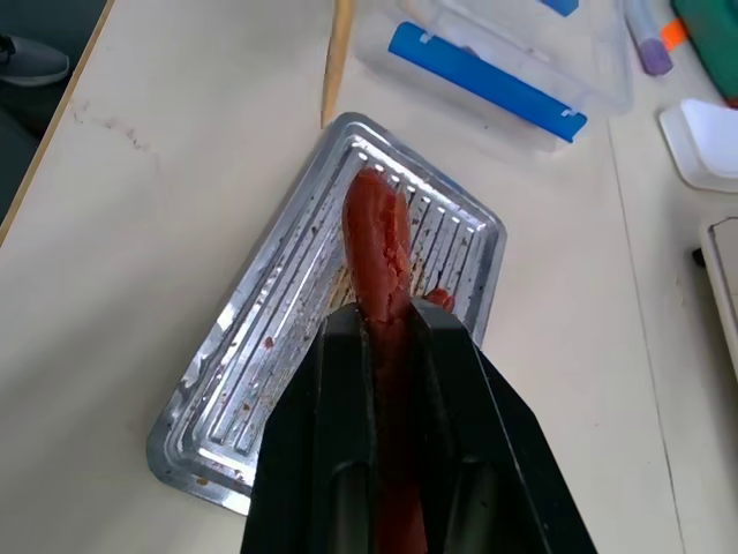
in the picture how much farther away point (187, 156) is than point (269, 442)
I need it in centimetres. No need to be exact. Number only. 18
Is the gap between the camera and the reddish sausage at (376, 248) smaller than 20 cm? Yes.
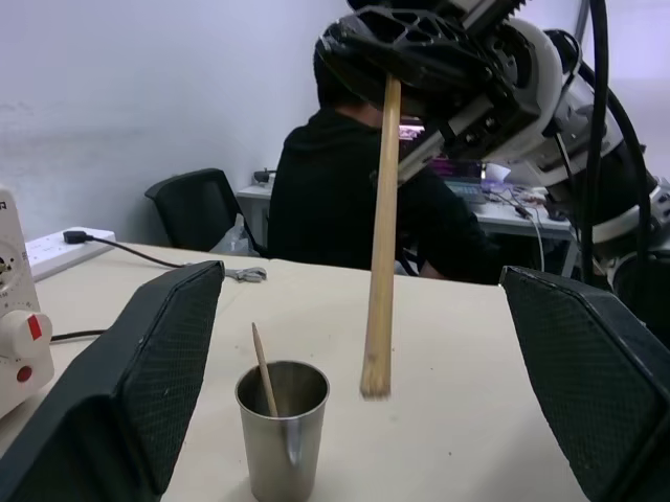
in the picture how much farther away point (24, 129) is than the cup at (282, 429)
I need it in centimetres. No need to be exact. Number only. 48
Is the gap between the camera and point (273, 451) smaller than 50 cm? Yes.
